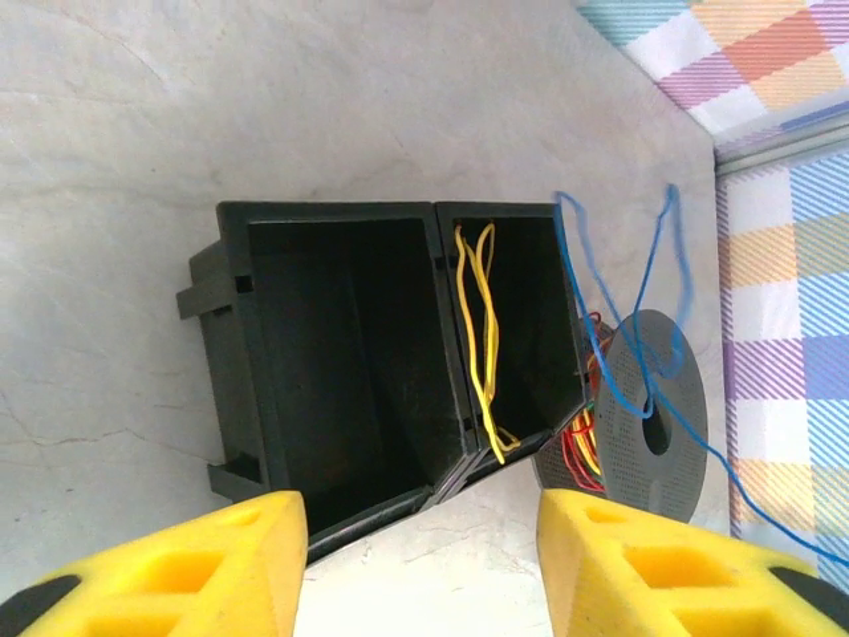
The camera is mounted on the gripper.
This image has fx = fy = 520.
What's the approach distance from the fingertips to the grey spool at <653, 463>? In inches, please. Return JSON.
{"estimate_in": 10.7}
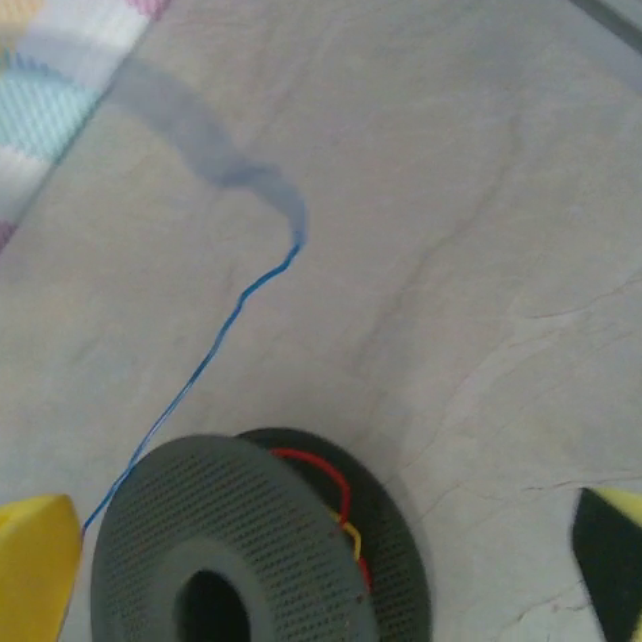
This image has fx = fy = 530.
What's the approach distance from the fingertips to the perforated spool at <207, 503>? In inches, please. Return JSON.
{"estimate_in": 5.7}
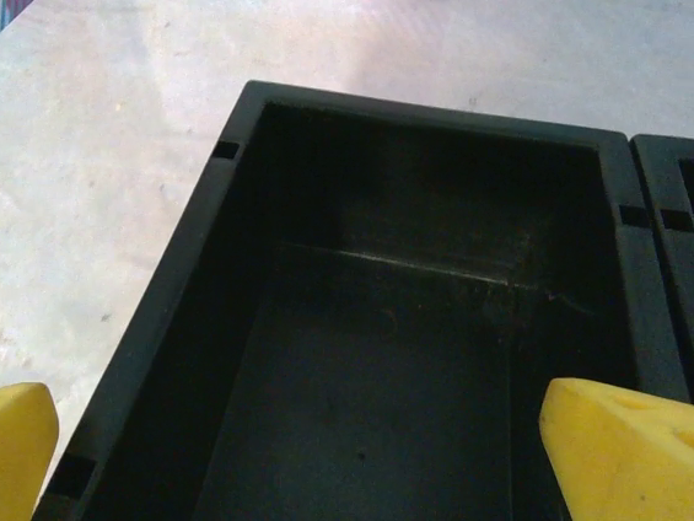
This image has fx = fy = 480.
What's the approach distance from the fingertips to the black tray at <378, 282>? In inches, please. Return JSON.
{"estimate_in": 4.1}
